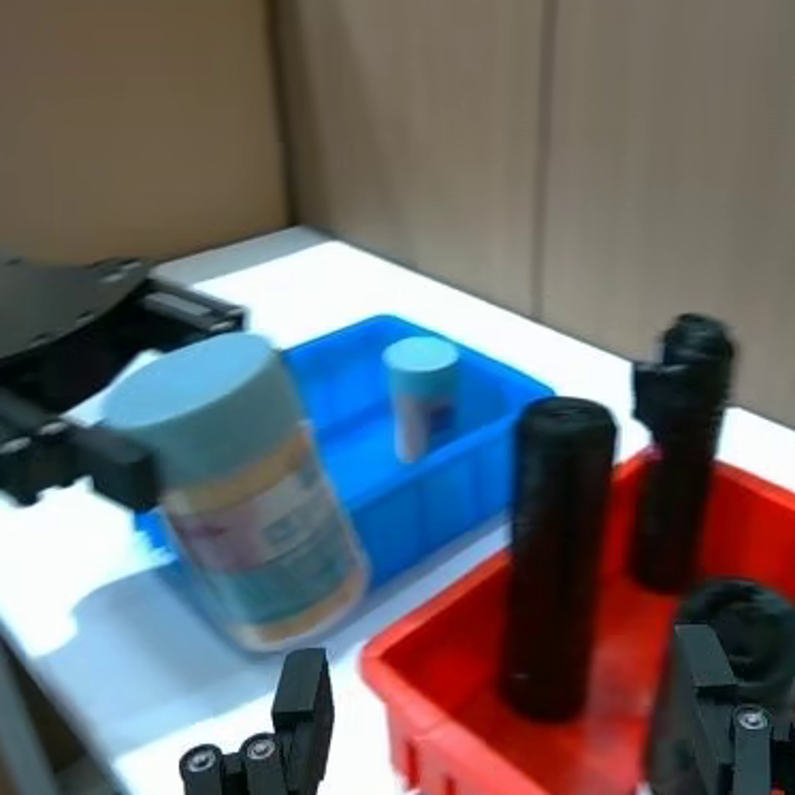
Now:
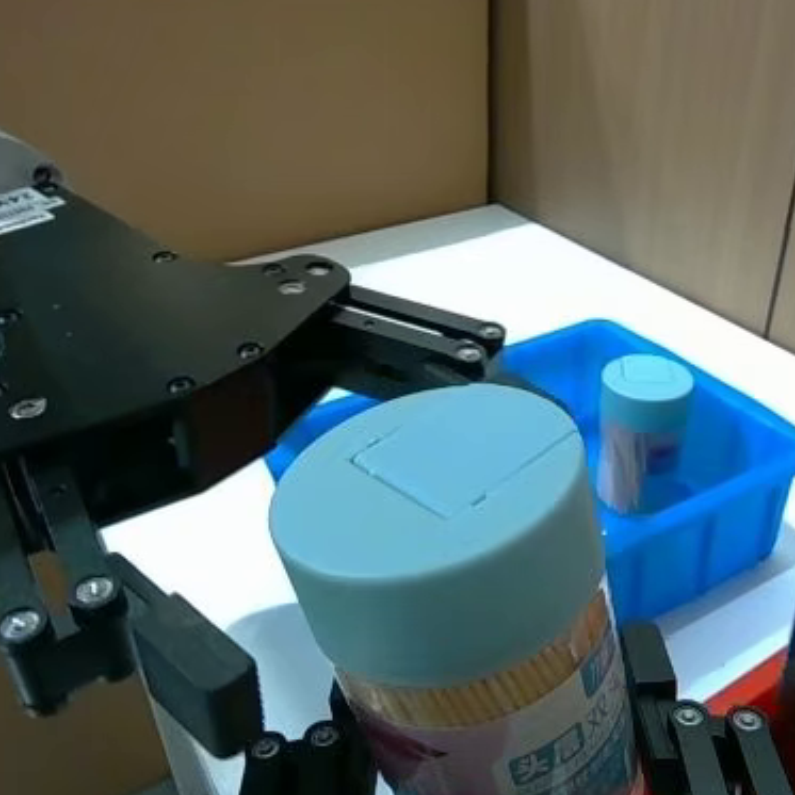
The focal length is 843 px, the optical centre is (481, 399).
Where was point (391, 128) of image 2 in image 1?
[190, 162]
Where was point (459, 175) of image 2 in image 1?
[261, 201]
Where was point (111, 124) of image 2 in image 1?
out of view
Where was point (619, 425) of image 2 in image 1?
[403, 394]
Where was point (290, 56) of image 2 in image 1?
[87, 100]
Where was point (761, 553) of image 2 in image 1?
hidden
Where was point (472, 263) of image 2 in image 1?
[278, 279]
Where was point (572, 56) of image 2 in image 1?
[349, 91]
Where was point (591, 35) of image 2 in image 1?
[364, 72]
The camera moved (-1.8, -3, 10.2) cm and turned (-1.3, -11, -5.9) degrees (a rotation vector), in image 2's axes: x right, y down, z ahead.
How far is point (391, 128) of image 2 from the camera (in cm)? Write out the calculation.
Match in image 1: (190, 162)
Lens distortion: small
Corrected for the turn = (190, 162) rotated by (1.3, 11, 5.9) degrees = (386, 132)
Disparity in x = 386 - 391 = -5 px, too small to triangulate
Depth by eye ≈ 82.9 cm
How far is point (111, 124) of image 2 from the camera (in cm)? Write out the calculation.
Match in image 1: out of view, so can't triangulate
Depth by eye ≈ 68.3 cm
